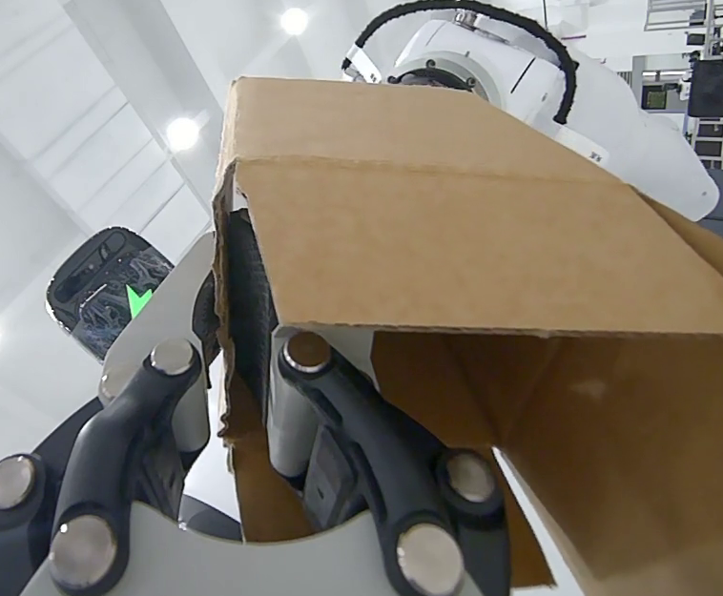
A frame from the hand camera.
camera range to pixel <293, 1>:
15.8 ft
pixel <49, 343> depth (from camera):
11.3 ft
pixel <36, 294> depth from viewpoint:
10.7 ft
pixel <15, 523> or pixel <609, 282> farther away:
pixel <609, 282>
